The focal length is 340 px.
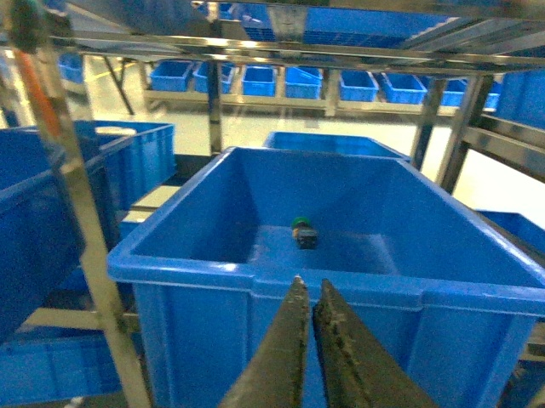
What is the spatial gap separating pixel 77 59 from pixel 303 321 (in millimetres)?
372

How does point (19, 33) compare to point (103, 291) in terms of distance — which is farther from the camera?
point (103, 291)

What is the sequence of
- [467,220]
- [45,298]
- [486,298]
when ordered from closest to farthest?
[486,298] < [467,220] < [45,298]

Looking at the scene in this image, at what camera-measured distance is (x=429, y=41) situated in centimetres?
53.9

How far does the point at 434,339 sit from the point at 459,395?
7.4 centimetres

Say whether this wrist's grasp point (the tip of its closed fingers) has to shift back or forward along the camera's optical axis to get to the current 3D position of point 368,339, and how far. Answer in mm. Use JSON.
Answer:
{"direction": "back", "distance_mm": 28}

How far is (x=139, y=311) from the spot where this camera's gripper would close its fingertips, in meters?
0.230

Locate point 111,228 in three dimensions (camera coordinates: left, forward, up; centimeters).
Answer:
(20.6, 42.5, -2.2)

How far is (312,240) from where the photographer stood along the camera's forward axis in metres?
0.661

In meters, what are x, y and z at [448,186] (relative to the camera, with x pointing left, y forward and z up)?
(-0.533, 1.066, 0.077)

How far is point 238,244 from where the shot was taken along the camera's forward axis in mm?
666

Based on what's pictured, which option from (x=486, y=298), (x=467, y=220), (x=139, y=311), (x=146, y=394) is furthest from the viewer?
(x=146, y=394)

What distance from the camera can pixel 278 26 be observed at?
45.1 centimetres

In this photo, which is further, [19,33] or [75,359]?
[75,359]

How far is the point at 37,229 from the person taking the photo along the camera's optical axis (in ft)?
1.417

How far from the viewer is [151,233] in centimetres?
31.0

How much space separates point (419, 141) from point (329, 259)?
63.1 centimetres

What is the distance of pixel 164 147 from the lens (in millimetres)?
1030

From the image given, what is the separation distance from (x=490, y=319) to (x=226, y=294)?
200mm

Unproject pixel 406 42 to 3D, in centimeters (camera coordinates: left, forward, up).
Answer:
(-23.3, 61.6, 30.5)

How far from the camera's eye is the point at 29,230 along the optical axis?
41.9cm

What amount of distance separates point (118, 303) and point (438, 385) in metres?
0.388

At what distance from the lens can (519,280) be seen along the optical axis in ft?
0.942

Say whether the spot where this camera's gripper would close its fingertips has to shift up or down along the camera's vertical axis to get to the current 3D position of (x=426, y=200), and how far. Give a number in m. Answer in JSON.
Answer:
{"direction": "up", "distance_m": 0.039}

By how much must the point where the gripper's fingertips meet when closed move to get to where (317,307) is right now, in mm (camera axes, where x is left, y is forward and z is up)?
(-2, -5, -4)

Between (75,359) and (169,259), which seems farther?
(75,359)

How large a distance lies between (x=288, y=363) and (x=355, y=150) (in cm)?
109.4
